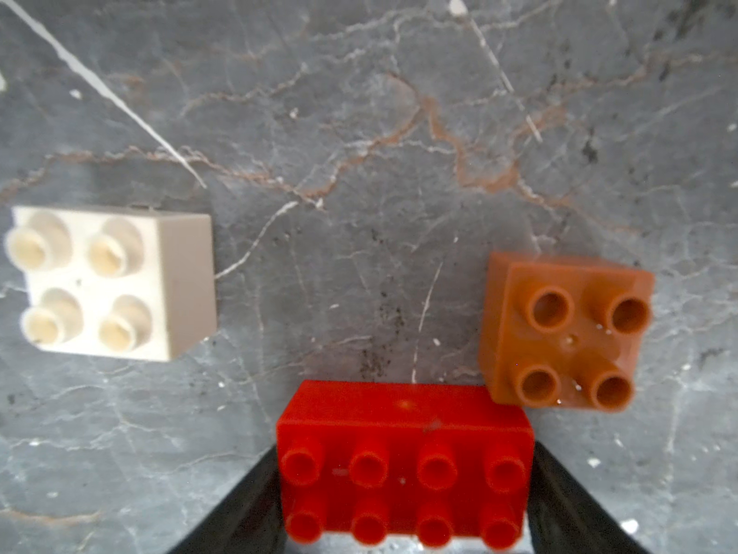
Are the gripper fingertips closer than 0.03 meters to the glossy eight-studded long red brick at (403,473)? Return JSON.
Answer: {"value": true}
